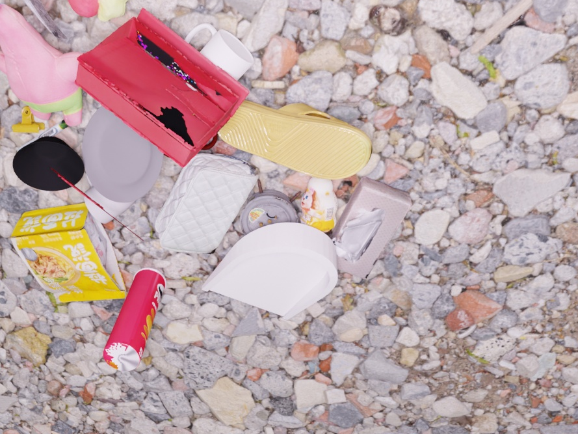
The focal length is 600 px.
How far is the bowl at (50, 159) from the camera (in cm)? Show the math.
Edges: (12, 163), (84, 164)
Physical size across the line of sight: about 13.0 cm
Size in pixels = sqrt((84 - 12)^2 + (164 - 163)^2) = 72 px
Distance = focal length * physical size / size in pixels = 600 * 13.0 / 72 = 108.3 cm
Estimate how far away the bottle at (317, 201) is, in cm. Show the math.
Edges: (319, 178), (319, 230)
Physical size across the line of sight: about 9.1 cm
Size in pixels = 230 - 178 = 52 px
Distance = focal length * physical size / size in pixels = 600 * 9.1 / 52 = 105.0 cm
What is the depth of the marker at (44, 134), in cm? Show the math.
Edges: (17, 151), (66, 123)
Physical size across the line of sight: about 10.1 cm
Size in pixels = sqrt((66 - 17)^2 + (151 - 123)^2) = 56 px
Distance = focal length * physical size / size in pixels = 600 * 10.1 / 56 = 108.2 cm
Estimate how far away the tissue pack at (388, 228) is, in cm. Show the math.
Edges: (390, 186), (342, 272)
Physical size across the line of sight: about 17.5 cm
Size in pixels = sqrt((390 - 342)^2 + (272 - 186)^2) = 98 px
Distance = focal length * physical size / size in pixels = 600 * 17.5 / 98 = 107.1 cm
